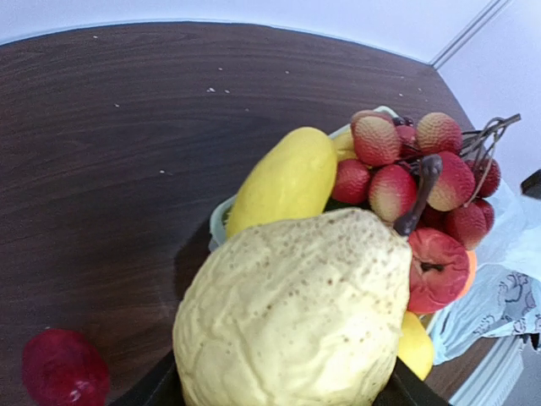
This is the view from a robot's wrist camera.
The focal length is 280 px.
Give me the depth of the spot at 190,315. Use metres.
0.067 metres.

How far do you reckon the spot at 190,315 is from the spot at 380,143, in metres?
0.169 metres.

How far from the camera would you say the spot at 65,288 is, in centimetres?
20.2 centimetres.

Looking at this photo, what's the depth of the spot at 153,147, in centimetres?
28.8 centimetres.

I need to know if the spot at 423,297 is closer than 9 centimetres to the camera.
No.

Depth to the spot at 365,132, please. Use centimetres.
19.0 centimetres.

